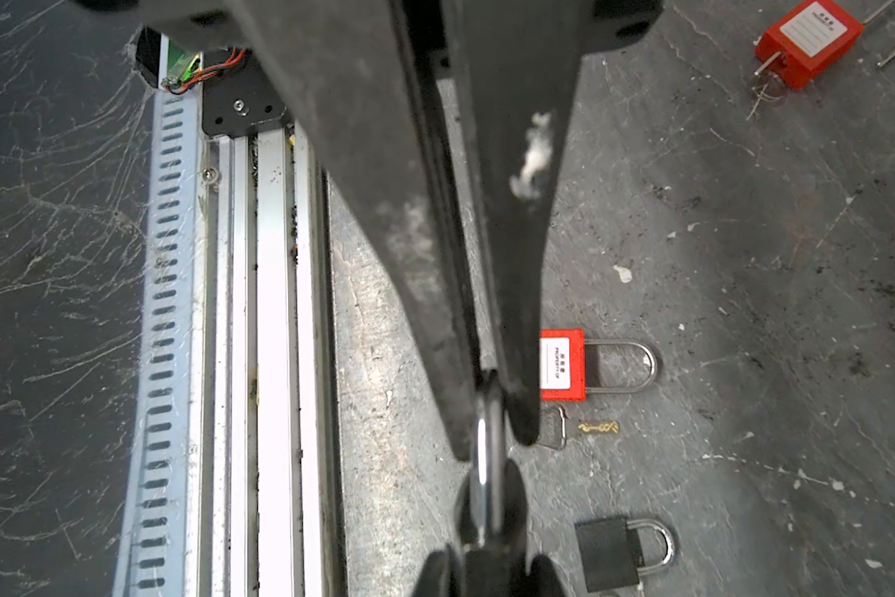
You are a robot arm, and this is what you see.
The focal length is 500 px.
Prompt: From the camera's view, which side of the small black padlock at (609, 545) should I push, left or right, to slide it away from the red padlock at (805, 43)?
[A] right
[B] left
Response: [A] right

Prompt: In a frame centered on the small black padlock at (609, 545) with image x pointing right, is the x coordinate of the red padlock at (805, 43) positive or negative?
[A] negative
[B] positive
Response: [B] positive

